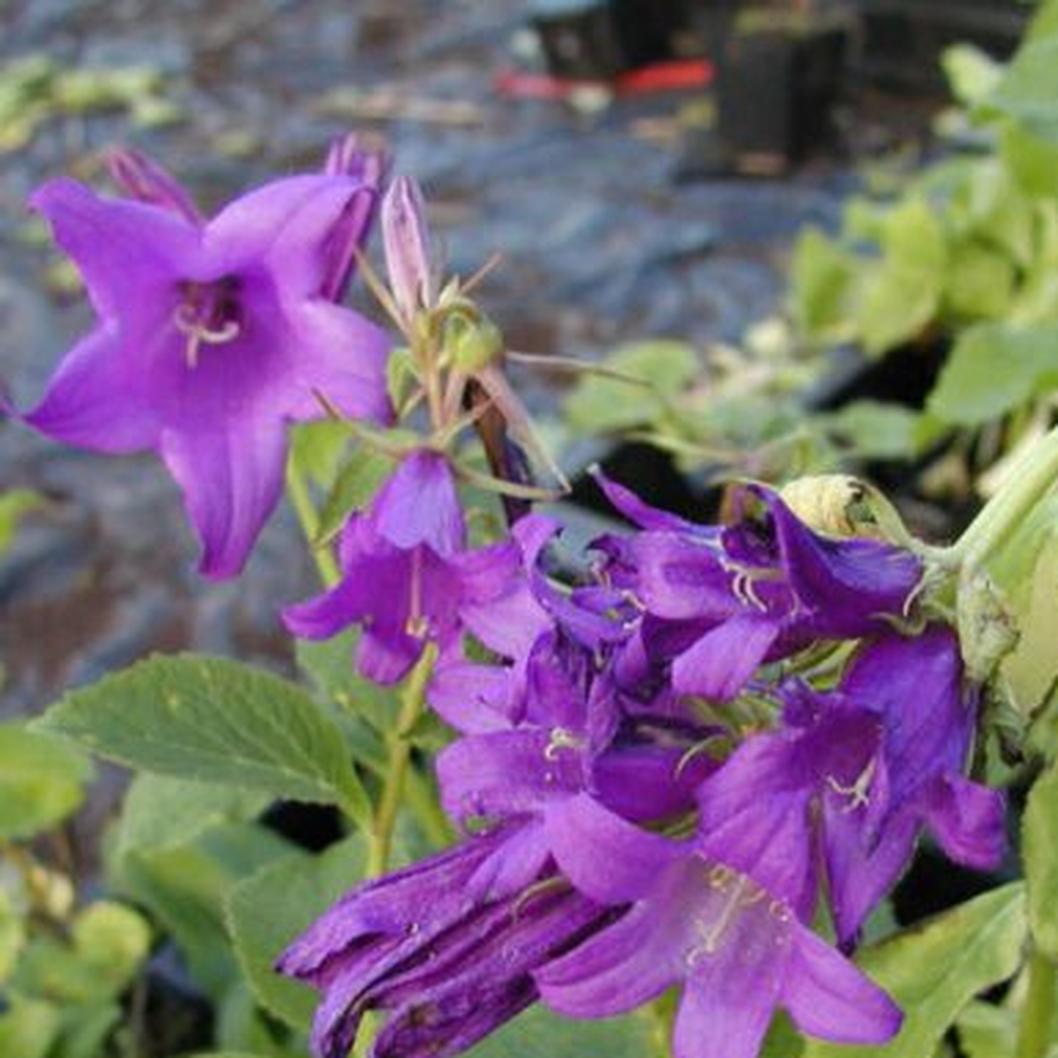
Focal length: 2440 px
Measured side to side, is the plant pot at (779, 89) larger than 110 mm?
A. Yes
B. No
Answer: B.
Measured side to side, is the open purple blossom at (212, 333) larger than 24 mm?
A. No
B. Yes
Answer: B.
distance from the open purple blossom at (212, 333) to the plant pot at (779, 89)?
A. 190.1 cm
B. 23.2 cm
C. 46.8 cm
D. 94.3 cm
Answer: D.
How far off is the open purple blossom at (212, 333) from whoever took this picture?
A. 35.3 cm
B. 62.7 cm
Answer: A.
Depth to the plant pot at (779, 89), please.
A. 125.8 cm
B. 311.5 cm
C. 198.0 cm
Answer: A.
